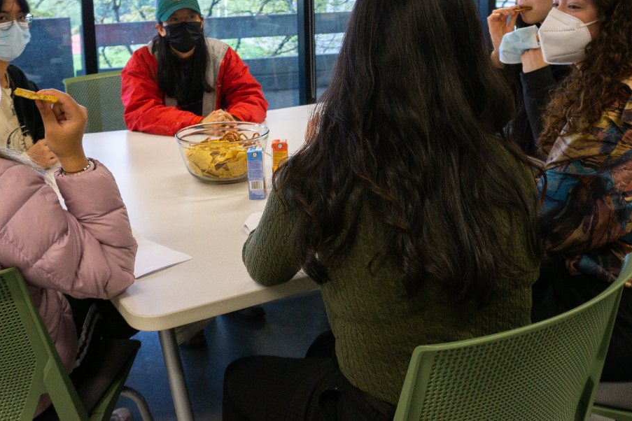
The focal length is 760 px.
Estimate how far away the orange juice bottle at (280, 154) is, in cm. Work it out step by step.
Endpoints: (274, 139), (275, 171)
Actual span ≈ 8.9 cm
Span in the image = √((275 − 274)² + (171 − 139)²) = 32 px
Distance from the camera = focal length × actual span ÷ span in the image = 760 × 8.9 ÷ 32 = 211.4 cm
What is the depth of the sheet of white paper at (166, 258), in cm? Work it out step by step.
Endpoints: (135, 258), (191, 258)
Actual span ≈ 11.3 cm
Span in the image = 191 − 135 = 56 px
Distance from the camera = focal length × actual span ÷ span in the image = 760 × 11.3 ÷ 56 = 153.4 cm
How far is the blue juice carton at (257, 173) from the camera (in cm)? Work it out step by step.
Endpoints: (254, 147), (257, 200)
Actual span ≈ 13.3 cm
Span in the image = √((257 − 254)² + (200 − 147)²) = 53 px
Distance from the camera = focal length × actual span ÷ span in the image = 760 × 13.3 ÷ 53 = 190.7 cm
